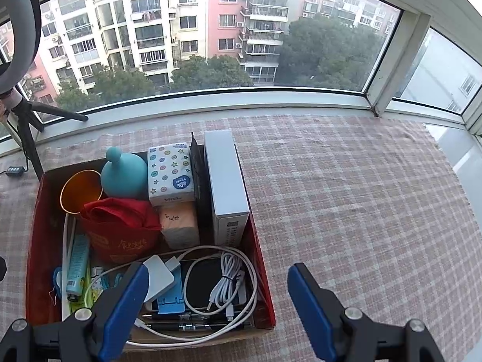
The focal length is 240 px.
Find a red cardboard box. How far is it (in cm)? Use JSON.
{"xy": [35, 254], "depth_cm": 24.4}
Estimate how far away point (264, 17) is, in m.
0.33
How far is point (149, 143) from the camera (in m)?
0.44
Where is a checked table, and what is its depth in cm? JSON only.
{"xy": [354, 215], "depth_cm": 37.4}
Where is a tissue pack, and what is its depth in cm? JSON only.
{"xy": [171, 171], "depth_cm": 26.8}
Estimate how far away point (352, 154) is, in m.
0.44
